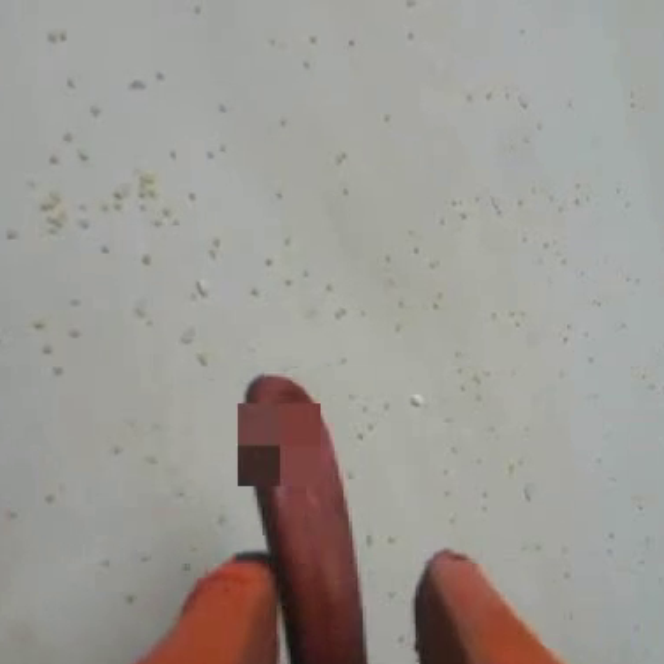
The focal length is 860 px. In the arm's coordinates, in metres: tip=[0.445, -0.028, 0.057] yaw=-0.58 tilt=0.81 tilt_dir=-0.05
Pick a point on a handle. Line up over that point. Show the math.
Handle: pixel (323, 654)
Spot straight below the gripper: (331, 607)
Error right in the image ≈ -0.001 m
Error up in the image ≈ -0.007 m
Image right, in the arm's axes = (cos(yaw), sin(yaw)) = (cos(-0.58), sin(-0.58)) = (0.836, -0.548)
Image up, in the arm's axes = (-sin(yaw), cos(yaw)) = (0.548, 0.836)
Move = error right × image right + error up × image up = -0.001 × (0.836, -0.548) + (-0.007) × (0.548, 0.836) = (-0.005, -0.005) m
New position = tip + move = (0.445, -0.028) + (-0.005, -0.005) = (0.440, -0.033) m
Length of the move = √((-0.005)² + (-0.005)²) = 0.007 m
Lined up before moving (within 0.02 m)? 0.007 < 0.02, so yes
